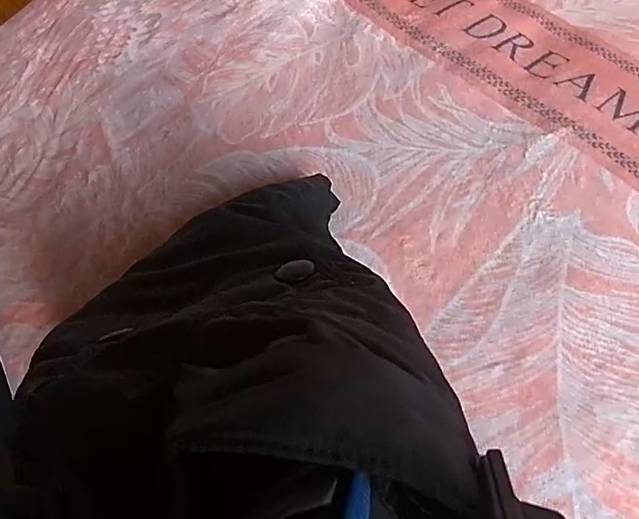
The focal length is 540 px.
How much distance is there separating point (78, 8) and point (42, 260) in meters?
0.57

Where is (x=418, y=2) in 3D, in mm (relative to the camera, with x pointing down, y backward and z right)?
(-288, -536, 95)

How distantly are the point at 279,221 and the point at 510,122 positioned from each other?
217 mm

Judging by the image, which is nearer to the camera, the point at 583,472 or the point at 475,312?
the point at 583,472

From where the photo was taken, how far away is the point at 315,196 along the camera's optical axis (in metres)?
0.35

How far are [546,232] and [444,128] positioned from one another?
0.425ft

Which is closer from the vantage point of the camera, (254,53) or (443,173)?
(443,173)

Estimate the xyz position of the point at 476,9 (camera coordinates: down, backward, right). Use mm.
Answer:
(-269, -503, 151)

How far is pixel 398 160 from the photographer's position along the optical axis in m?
0.42

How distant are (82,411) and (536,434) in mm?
257

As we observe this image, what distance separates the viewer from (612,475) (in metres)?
0.26

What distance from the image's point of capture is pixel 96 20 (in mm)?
741

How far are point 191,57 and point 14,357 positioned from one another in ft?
1.23

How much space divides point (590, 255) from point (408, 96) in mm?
217

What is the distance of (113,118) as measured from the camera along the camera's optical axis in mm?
578

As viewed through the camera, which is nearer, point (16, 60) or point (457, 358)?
point (457, 358)

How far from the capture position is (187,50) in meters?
0.60

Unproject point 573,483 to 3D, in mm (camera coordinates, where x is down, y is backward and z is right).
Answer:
(130, -266, 146)

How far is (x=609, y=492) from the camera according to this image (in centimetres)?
25.7

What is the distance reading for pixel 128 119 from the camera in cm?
56.7

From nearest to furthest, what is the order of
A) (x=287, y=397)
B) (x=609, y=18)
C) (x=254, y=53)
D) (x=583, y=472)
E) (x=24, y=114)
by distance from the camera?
1. (x=287, y=397)
2. (x=583, y=472)
3. (x=609, y=18)
4. (x=254, y=53)
5. (x=24, y=114)

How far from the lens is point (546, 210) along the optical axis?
361 millimetres

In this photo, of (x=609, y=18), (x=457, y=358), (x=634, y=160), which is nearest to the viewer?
(x=457, y=358)
